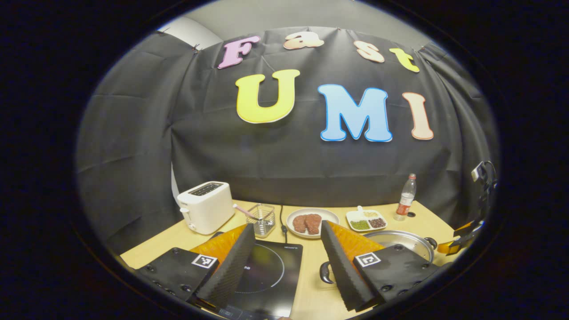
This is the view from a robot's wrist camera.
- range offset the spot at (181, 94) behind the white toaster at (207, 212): 0.307 m.
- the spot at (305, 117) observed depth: 0.613 m.
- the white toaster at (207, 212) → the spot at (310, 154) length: 0.494 m.
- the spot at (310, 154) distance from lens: 0.627 m.
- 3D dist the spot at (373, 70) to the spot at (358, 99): 0.293 m.
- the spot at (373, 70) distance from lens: 0.525 m.
